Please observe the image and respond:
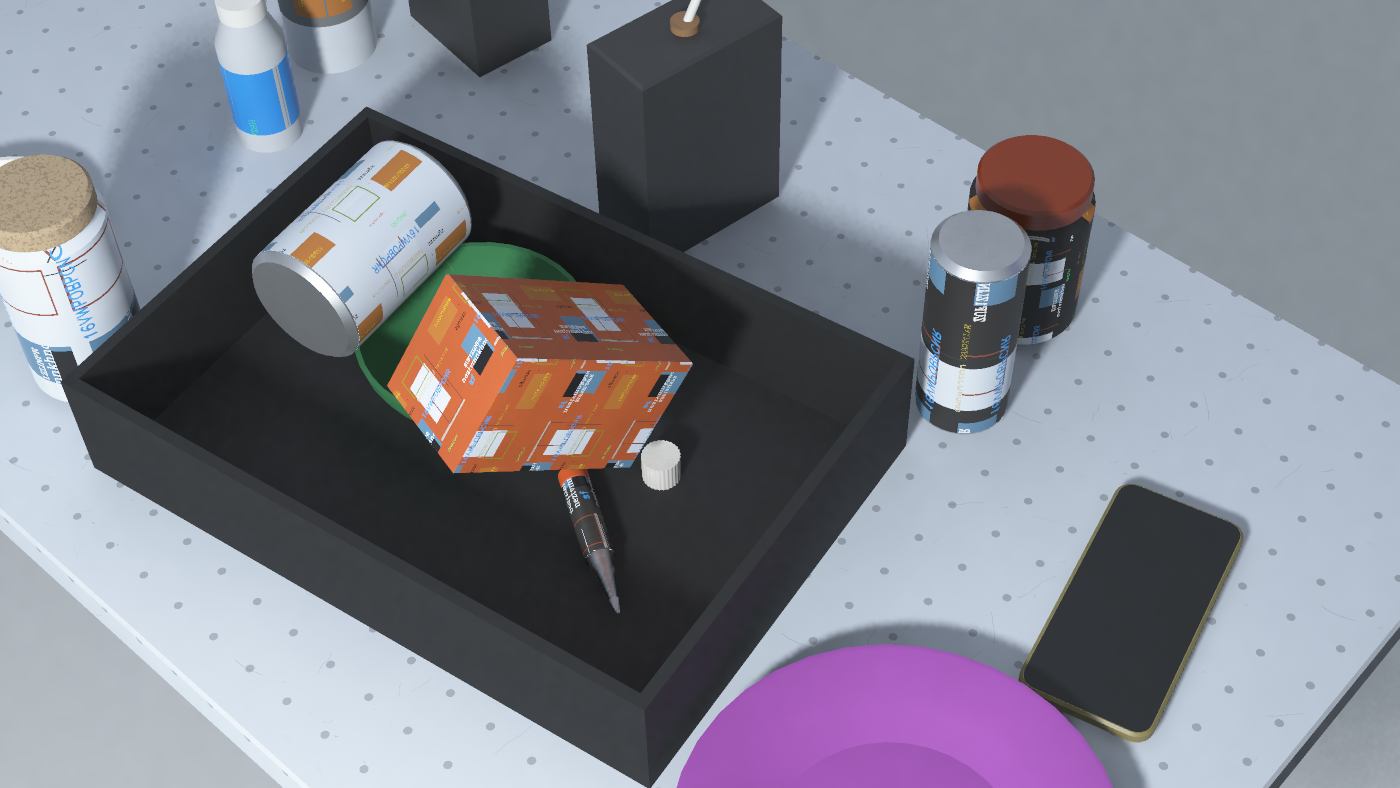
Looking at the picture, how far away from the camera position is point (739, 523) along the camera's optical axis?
1114mm

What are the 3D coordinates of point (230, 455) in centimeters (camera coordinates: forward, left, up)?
(115.0, 26.6, -3.5)

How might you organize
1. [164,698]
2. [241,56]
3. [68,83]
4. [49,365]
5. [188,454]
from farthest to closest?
[164,698] → [68,83] → [241,56] → [49,365] → [188,454]

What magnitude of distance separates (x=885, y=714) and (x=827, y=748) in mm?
35

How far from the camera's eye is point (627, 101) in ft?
3.772

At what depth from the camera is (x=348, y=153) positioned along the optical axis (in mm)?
1224

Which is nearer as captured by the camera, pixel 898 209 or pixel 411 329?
pixel 411 329

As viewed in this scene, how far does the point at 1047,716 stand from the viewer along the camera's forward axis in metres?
1.013

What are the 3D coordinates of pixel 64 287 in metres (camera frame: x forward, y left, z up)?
(1.103, 0.345, 0.058)

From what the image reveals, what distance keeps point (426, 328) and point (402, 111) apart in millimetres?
366

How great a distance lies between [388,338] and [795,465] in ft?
0.813

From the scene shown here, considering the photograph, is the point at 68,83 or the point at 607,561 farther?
the point at 68,83

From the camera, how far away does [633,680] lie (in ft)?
3.446

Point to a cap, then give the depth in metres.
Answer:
[661,465], 1.119 metres

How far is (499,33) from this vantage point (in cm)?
134.3

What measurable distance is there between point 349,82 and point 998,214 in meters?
0.495

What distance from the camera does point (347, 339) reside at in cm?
110.0

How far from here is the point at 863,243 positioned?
1255 millimetres
